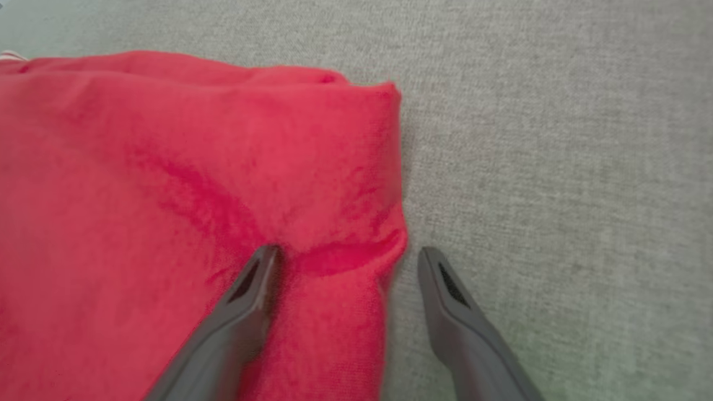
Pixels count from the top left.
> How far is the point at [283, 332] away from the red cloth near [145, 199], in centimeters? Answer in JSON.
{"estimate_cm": 6.9}
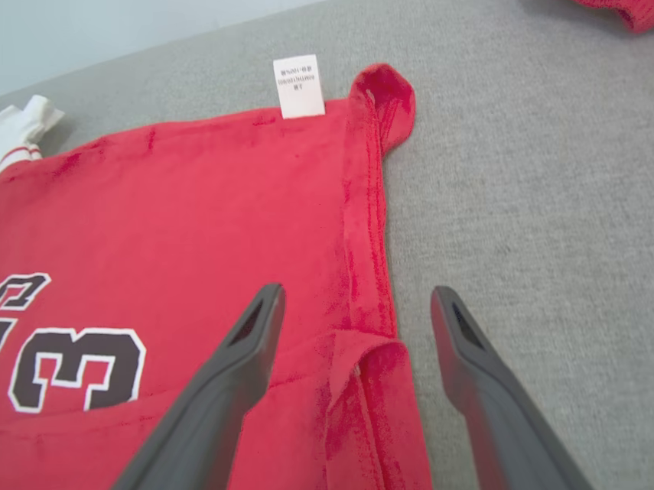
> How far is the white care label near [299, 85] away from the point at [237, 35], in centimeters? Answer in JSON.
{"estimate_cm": 17.2}
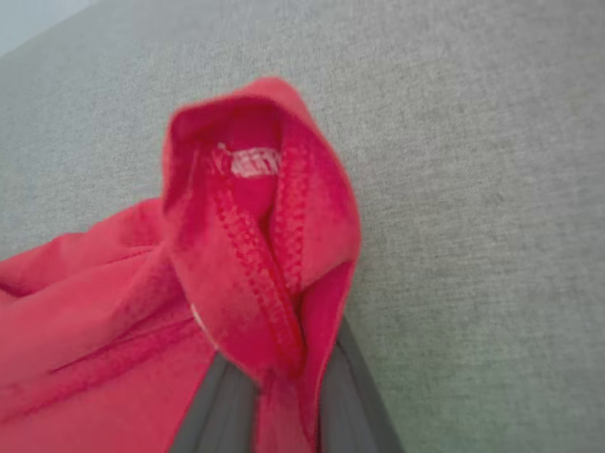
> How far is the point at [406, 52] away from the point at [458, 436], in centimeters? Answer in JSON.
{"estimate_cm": 14.6}
